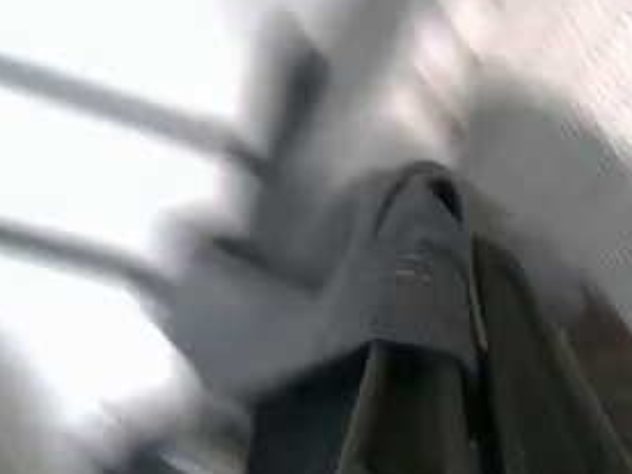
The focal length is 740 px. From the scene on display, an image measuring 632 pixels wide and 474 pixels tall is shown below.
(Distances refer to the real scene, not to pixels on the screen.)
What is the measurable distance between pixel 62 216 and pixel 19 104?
0.108 m

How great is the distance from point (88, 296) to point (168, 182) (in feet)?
0.412

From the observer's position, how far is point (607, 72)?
42.5 cm

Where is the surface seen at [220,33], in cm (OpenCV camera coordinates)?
(-9.1, -20.0, 75.7)

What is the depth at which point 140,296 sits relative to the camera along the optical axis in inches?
26.52

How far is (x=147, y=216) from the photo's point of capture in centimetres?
69.2

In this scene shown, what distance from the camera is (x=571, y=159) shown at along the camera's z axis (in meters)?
0.498

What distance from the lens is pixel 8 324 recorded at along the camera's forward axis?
64.4cm

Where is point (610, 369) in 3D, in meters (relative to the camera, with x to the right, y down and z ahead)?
(0.254, 0.114, 0.616)

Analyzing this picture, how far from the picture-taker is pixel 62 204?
2.223 ft

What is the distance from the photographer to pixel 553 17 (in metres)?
0.423

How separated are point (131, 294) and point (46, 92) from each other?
0.197 m

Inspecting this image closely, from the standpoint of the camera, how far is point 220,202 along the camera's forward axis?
711 mm

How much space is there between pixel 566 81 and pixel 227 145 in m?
0.362

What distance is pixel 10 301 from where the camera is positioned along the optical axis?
0.649 meters

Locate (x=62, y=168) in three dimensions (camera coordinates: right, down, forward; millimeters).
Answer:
(-221, -60, 686)
